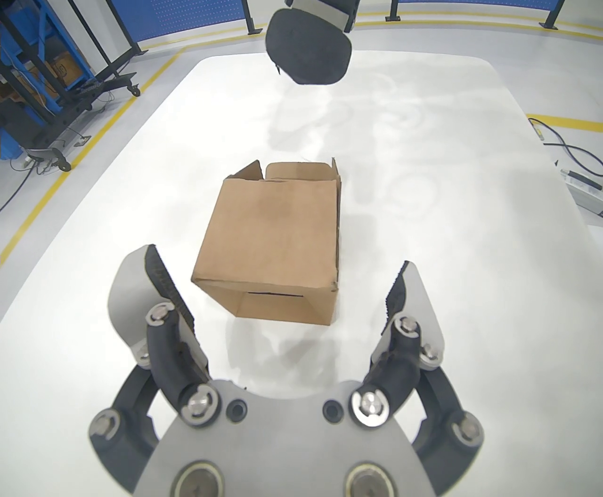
Work out how far the point at (473, 196) is from the camera's viewpoint. Tell me briefly.
Answer:
About 231 mm from the camera.
Out of the point at (159, 42) and the point at (341, 430), which one is the farther away? Answer in a sentence.
Answer:
That's the point at (159, 42).
Quick one: depth of the point at (349, 267)? Answer in a sentence.
Answer:
It's about 205 mm away.
From this vantage point, how far off is the point at (512, 57)? Answer in a sentence.
Answer:
I'd estimate 1490 mm.
From the camera's viewpoint, is the point at (215, 242) closer in than the point at (98, 382)? Return a boolean.
Answer:
True
